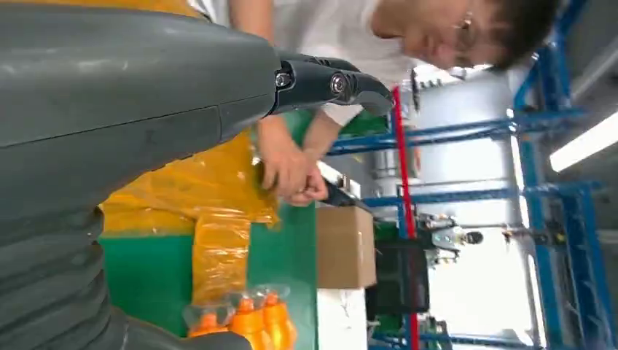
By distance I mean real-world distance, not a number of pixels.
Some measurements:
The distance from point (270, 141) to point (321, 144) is 25.1 centimeters.
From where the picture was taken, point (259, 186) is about 55.1 centimeters away.
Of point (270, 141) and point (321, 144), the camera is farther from point (321, 144).
